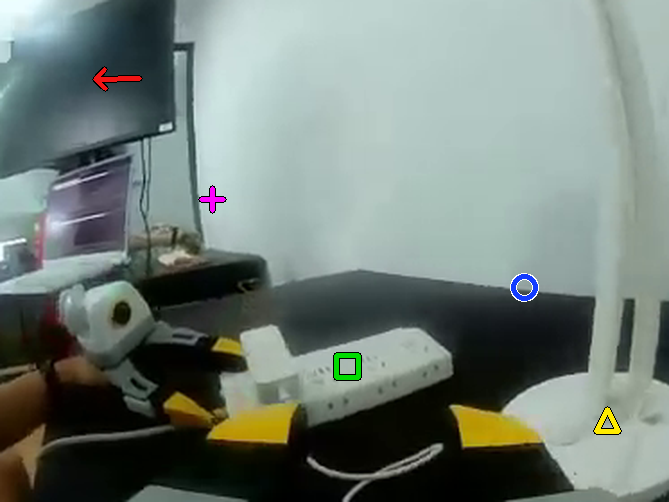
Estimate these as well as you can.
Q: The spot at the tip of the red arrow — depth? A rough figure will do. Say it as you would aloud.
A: sixty-six centimetres
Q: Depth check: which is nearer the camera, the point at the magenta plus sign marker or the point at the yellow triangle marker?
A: the point at the yellow triangle marker
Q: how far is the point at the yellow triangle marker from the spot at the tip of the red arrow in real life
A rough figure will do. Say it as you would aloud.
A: ninety-eight centimetres
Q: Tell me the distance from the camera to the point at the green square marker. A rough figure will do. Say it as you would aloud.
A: thirty-one centimetres
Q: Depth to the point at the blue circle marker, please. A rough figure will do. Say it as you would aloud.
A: fifty-six centimetres
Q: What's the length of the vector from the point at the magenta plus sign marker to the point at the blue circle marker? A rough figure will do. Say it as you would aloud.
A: one hundred ninety-six centimetres
